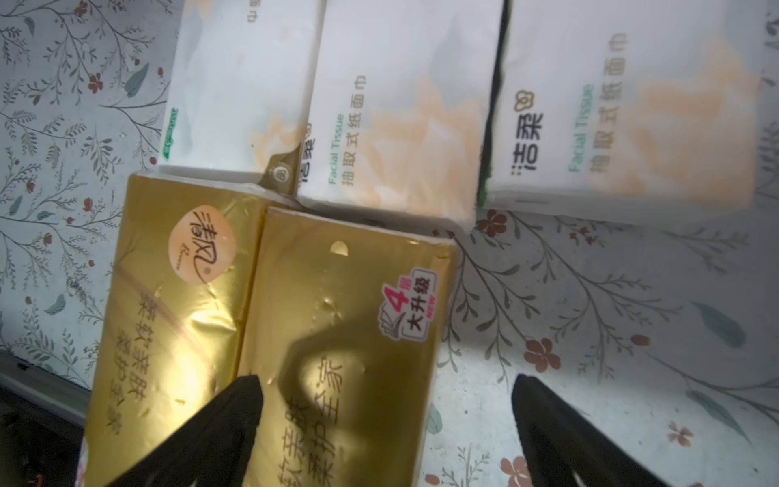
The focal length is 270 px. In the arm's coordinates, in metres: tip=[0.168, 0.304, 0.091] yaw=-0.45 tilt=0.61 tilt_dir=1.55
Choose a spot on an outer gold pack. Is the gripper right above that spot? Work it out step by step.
Outer gold pack: pixel (353, 286)
Spot straight below the gripper: (389, 390)
Offset right in the picture ~ -0.014 m
Offset up in the picture ~ 0.034 m
Picture right, in the arm's axes = (cos(yaw), sin(yaw)) = (cos(-0.45), sin(-0.45)) = (0.900, -0.435)
Picture up, in the arm's axes = (-sin(yaw), cos(yaw)) = (0.435, 0.900)
Move = offset right * picture right + offset up * picture up = -0.014 * (0.900, -0.435) + 0.034 * (0.435, 0.900) = (0.002, 0.037) m
Goal = tip + move = (0.168, 0.304) + (0.002, 0.037) = (0.170, 0.341) m
Length of the move = sqrt(0.002**2 + 0.037**2) = 0.037 m
Lined up (within 0.02 m)? 0.037 >= 0.02, so no
